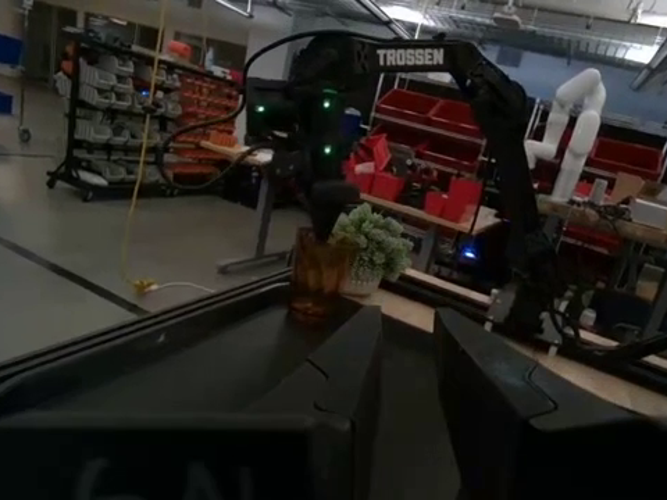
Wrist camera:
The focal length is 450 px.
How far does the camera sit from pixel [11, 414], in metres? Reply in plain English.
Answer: From the lens, pixel [11, 414] is about 0.35 meters away.
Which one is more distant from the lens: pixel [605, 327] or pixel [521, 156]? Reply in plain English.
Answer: Looking at pixel [605, 327] and pixel [521, 156], the one further back is pixel [605, 327].
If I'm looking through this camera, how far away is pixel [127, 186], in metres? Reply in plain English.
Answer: The distance from the camera to pixel [127, 186] comes out to 4.42 meters.
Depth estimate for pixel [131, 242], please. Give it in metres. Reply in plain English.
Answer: The range from the camera to pixel [131, 242] is 3.39 meters.
